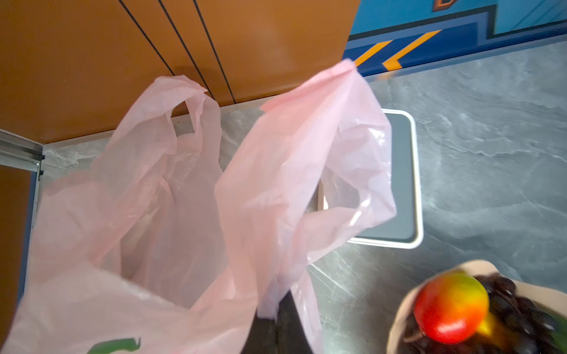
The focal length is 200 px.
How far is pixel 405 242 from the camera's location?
0.252 m

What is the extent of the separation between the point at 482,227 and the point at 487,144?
0.445ft

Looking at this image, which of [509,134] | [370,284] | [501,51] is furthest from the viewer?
[501,51]

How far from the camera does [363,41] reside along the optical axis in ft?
1.079

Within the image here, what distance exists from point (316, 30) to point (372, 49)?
0.402ft

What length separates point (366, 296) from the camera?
29.2 centimetres

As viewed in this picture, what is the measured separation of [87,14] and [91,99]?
0.145m

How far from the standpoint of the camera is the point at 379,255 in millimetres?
304

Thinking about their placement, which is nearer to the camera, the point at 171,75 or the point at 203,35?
the point at 203,35

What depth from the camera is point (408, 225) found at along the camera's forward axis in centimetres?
25.7

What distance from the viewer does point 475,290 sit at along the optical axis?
213 mm

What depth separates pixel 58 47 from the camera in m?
0.232

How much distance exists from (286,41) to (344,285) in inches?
13.90

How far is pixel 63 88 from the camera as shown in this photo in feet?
0.927

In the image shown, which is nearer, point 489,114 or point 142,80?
point 142,80

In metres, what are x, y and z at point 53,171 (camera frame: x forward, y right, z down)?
(0.360, -0.409, -0.006)

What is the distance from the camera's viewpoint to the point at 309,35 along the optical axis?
296 mm

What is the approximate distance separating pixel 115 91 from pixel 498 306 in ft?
1.872

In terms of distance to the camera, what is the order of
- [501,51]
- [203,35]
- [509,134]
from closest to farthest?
[203,35]
[509,134]
[501,51]

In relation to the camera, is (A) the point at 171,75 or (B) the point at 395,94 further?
(B) the point at 395,94

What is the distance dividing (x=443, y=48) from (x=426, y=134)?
17.0 cm

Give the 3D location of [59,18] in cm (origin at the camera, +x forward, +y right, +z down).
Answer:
(20.7, -22.8, -15.3)

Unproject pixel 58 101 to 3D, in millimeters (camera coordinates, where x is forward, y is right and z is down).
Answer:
(302, -335, -104)
